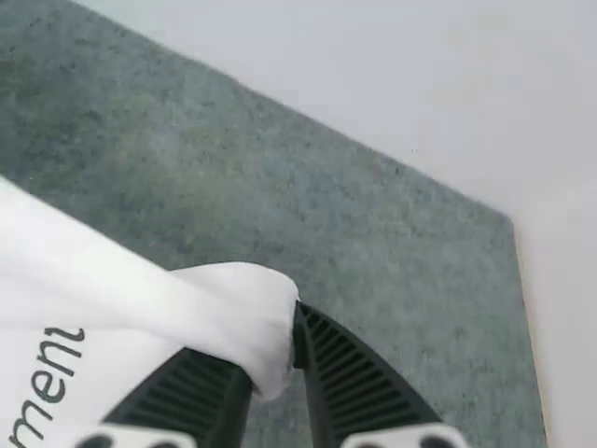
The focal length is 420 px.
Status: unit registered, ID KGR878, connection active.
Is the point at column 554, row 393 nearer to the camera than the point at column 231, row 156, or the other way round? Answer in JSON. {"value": "point at column 231, row 156"}
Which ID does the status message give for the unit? The unit's ID is KGR878.
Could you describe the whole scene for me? A dark gripper with two fingers reaches in from the bottom of the view and meets the rounded end of something white and soft-looking, like cloth or paper, with dark lettering on it. Beneath it is a mottled grey-green surface with a straight edge and a corner on the right. Beyond that surface everything is plain and pale.
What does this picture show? It shows a dark gripper at the folded end of a white, sheet-like item with dark lettering, above a mottled grey-green surface.
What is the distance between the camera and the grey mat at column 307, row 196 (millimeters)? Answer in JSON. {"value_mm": 375}
